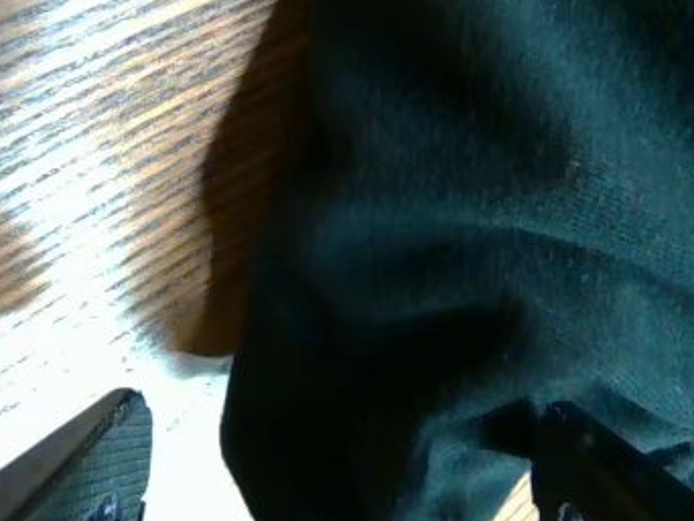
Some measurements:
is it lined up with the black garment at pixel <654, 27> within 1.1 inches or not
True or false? False.
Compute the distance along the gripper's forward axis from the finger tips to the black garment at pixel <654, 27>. 1.1 inches.
